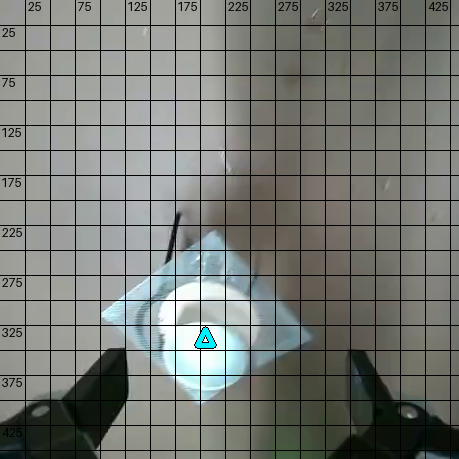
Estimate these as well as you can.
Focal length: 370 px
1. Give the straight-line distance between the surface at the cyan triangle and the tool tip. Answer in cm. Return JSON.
{"estimate_cm": 14}
